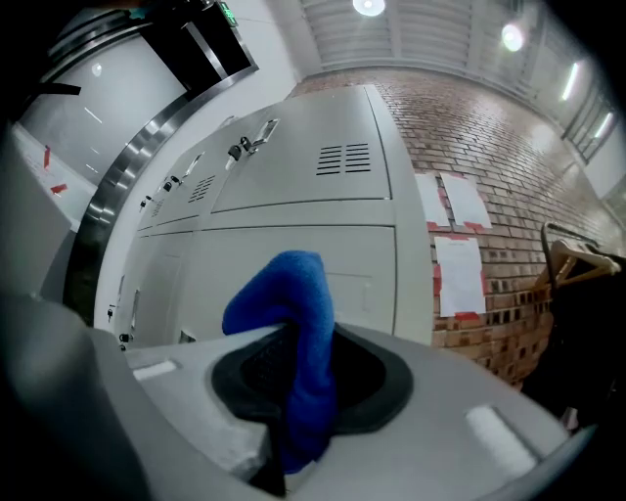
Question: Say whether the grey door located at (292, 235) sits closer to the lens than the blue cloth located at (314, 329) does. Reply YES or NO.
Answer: NO

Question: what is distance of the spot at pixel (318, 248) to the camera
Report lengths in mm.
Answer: 137

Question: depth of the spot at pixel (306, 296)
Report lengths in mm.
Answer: 94

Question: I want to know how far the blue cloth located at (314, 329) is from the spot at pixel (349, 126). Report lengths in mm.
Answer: 284

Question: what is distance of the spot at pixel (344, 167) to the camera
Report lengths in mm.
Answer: 166

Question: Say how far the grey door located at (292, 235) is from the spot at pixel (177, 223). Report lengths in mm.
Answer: 286

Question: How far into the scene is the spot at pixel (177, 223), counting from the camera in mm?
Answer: 245

